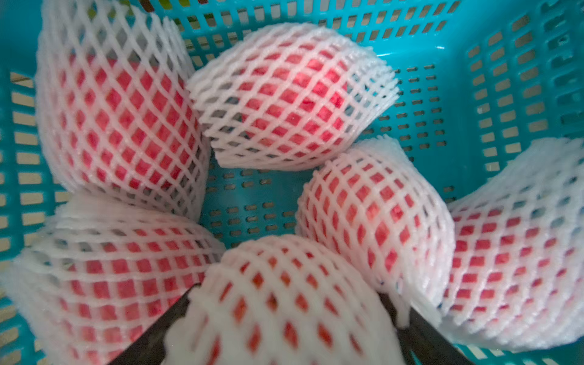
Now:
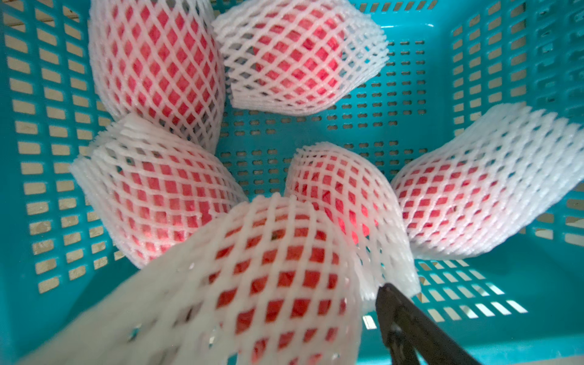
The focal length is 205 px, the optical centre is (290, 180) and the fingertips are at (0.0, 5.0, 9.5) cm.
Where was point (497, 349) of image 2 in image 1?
out of view
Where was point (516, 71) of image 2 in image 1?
[562, 94]
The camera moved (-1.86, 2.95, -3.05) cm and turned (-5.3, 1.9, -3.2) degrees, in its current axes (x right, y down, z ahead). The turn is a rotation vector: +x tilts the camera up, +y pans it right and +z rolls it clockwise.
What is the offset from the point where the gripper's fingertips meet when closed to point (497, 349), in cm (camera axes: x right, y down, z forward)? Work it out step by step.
Match in image 1: out of view, so can't triangulate
Depth by eye: about 11.0 cm
Right of the camera: about 11.2 cm
Down from the camera: about 8.5 cm
From the fingertips = (right, down, depth) - fingertips = (11.2, 8.5, 11.0) - (0.0, 5.0, 9.5) = (11.2, 3.5, 1.5) cm
Between the fingers? no
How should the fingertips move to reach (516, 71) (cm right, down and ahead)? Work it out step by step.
Match in image 1: (562, 94)
Lens distortion: small, but non-square pixels can throw off triangulation
Depth by eye: about 14.3 cm
Right of the camera: about 15.8 cm
Down from the camera: about -7.1 cm
From the fingertips = (right, down, depth) - fingertips = (15.8, -7.1, 14.3) - (0.0, 5.0, 9.5) = (15.8, -12.1, 4.8) cm
Between the fingers? no
